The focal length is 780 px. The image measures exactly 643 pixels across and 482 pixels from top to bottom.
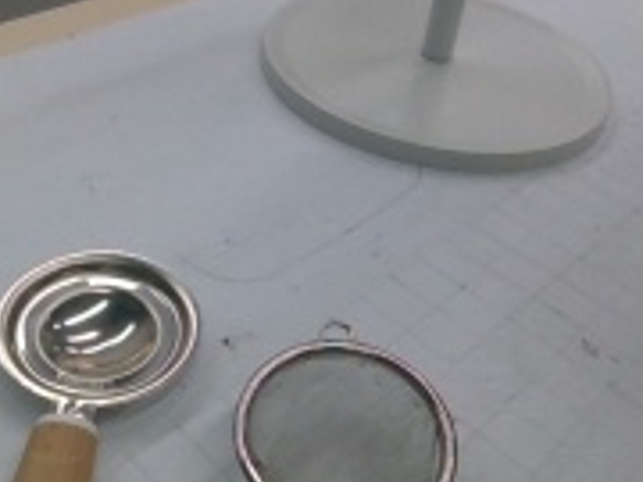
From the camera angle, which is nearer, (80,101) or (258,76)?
(80,101)

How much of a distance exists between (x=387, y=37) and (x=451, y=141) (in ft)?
0.37

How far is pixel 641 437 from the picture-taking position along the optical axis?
0.944ft

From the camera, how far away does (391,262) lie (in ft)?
1.12

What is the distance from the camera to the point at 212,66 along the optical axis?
45.4 centimetres

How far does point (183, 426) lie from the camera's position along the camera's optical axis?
0.862ft

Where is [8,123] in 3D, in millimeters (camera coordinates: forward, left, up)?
(385, 159, 60)

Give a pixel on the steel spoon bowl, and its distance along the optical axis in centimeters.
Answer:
[94,326], 27.5 centimeters

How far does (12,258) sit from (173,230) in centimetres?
6.9

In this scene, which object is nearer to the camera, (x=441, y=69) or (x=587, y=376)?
(x=587, y=376)

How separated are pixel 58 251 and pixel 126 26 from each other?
0.21 meters

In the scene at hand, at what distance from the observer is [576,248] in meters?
0.37

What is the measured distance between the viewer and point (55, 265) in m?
0.29

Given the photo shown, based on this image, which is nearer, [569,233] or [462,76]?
[569,233]

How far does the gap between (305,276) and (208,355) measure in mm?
60

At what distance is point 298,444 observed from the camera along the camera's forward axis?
0.26 meters

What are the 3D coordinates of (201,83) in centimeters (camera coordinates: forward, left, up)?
(43.9, 6.9, 8.9)

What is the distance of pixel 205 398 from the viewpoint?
274 millimetres
